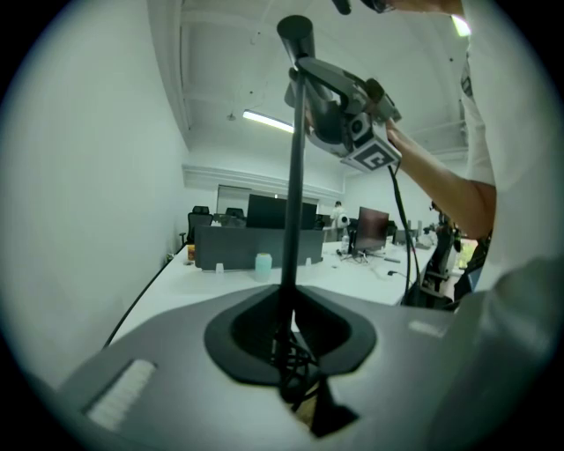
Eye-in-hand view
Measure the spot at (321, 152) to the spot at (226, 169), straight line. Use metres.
2.99
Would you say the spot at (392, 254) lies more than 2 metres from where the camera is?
Nope.
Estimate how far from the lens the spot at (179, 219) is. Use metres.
2.62
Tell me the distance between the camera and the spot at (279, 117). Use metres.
2.65
